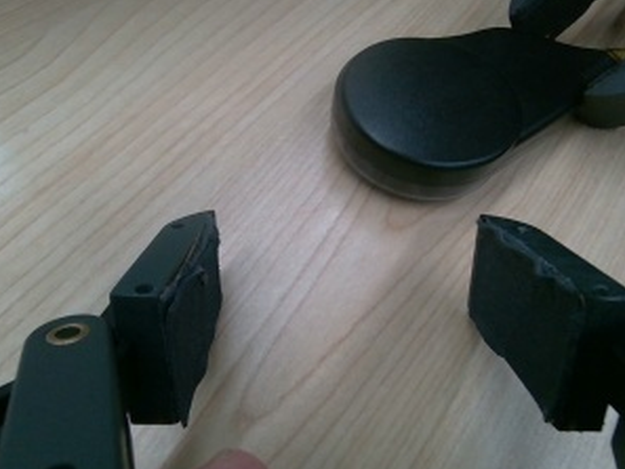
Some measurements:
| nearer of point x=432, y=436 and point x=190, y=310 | point x=190, y=310 |
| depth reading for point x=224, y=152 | 0.128 metres |
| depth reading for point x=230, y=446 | 0.091 metres |
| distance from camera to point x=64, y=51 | 0.144 metres |
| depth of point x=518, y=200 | 0.125 metres |
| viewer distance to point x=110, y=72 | 0.141 metres |
